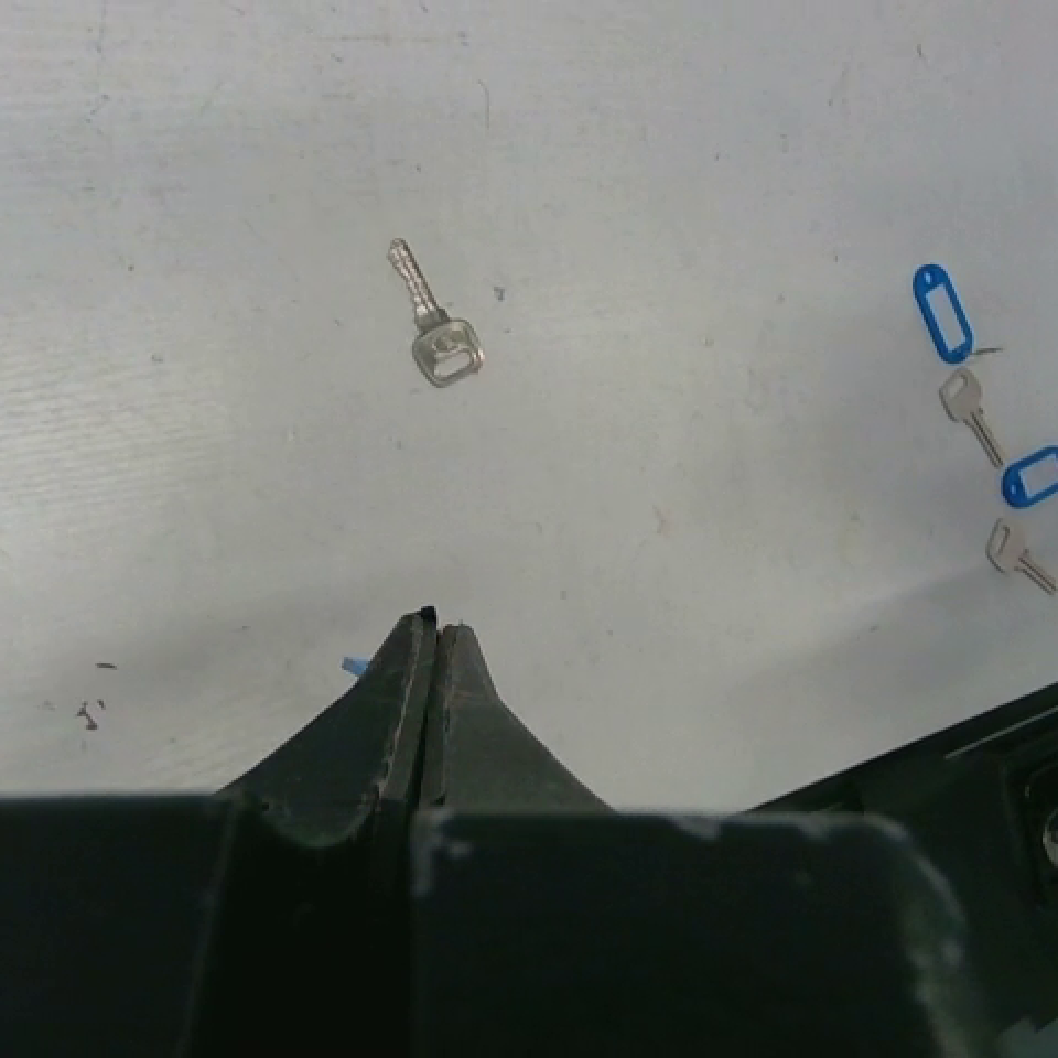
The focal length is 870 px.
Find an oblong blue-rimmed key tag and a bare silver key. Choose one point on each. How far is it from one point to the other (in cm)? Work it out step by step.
Oblong blue-rimmed key tag: pixel (935, 292), depth ≈ 40.1 cm
Bare silver key: pixel (450, 353), depth ≈ 30.9 cm
Difference in the image plane ≈ 23.0 cm
Depth difference = 40.1 - 30.9 = 9.2 cm
Distance = √(difference in the image plane² + depth difference²) = √(23.0² + 9.2²) = 24.8 cm
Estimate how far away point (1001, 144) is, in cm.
42.0
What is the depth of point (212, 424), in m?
0.278
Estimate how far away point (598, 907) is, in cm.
3.2
